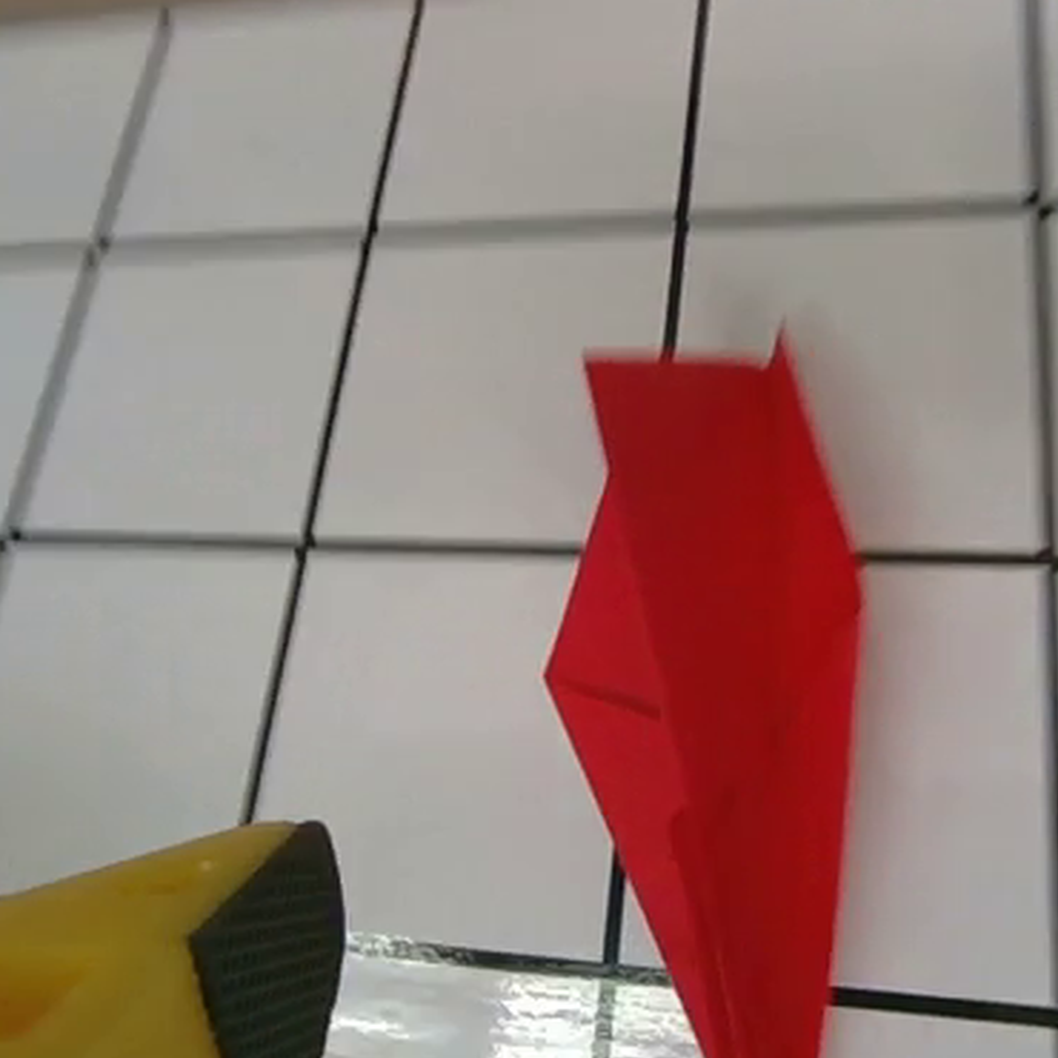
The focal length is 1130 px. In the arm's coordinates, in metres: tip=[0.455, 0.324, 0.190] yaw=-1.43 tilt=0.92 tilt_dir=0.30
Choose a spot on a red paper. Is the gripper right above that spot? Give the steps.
Red paper: at (704, 656)
Going straight down, the gripper lands at: (881, 943)
Gap right in the picture ≈ -0.034 m
Gap up in the picture ≈ 0.061 m
Picture right, in the arm's axes = (cos(yaw), sin(yaw)) = (cos(-1.43), sin(-1.43)) = (0.140, -0.990)
Picture up, in the arm's axes = (-sin(yaw), cos(yaw)) = (0.990, 0.140)
Move = gap right × picture right + gap up × picture up = -0.034 × (0.140, -0.990) + 0.061 × (0.990, 0.140) = (0.056, 0.042) m
Target = tip + move = (0.455, 0.324) + (0.056, 0.042) = (0.511, 0.366) m
Distance to move = √(0.056² + 0.042²) = 0.070 m
Lined up (within 0.02 m)? 0.070 ≥ 0.02, so no
